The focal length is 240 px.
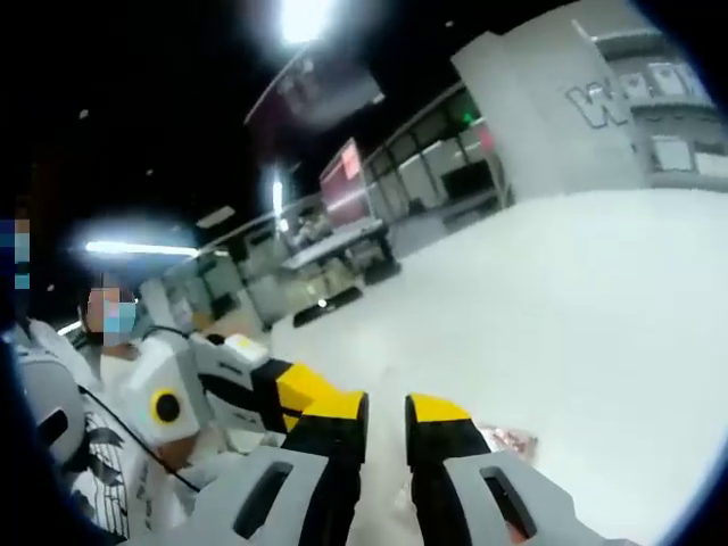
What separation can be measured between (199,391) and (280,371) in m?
0.077

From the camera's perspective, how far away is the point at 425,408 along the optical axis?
0.266 feet

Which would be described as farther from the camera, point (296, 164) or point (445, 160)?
point (445, 160)

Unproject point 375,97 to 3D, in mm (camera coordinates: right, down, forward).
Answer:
(-11, -439, 448)

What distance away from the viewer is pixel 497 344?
211 millimetres

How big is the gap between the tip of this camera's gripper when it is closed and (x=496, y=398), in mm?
86

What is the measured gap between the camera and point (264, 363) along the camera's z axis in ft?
0.472

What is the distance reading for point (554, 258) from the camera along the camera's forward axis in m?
0.319

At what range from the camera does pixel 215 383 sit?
13.6 centimetres

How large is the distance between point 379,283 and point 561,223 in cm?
48.7

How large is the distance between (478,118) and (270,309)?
4.449 m

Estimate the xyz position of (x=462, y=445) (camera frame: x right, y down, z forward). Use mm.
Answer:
(24, 48, 57)

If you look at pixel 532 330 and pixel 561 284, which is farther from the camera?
pixel 561 284

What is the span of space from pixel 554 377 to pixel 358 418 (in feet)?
0.502

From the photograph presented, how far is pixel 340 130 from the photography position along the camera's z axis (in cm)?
55.5

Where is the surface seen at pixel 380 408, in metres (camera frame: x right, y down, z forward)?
(0.000, 0.111, 0.191)

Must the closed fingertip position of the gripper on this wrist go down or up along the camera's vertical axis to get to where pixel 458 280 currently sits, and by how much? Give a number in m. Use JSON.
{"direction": "up", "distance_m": 0.059}

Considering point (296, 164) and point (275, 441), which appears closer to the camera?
point (275, 441)

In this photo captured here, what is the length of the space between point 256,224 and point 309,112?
4209mm

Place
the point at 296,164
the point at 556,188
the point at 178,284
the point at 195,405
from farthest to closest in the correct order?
the point at 178,284 → the point at 556,188 → the point at 296,164 → the point at 195,405

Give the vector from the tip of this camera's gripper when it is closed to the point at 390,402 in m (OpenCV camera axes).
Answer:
(-0.002, 0.051, 0.068)

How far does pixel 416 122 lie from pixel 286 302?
12.604 ft

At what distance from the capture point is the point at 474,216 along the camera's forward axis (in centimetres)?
233.1

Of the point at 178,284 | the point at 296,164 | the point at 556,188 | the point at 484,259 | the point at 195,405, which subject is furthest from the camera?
the point at 178,284

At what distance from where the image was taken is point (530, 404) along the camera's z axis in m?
0.130

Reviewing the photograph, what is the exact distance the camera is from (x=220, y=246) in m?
3.779

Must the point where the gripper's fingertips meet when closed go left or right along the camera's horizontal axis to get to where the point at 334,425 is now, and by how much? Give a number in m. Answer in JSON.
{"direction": "left", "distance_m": 0.028}
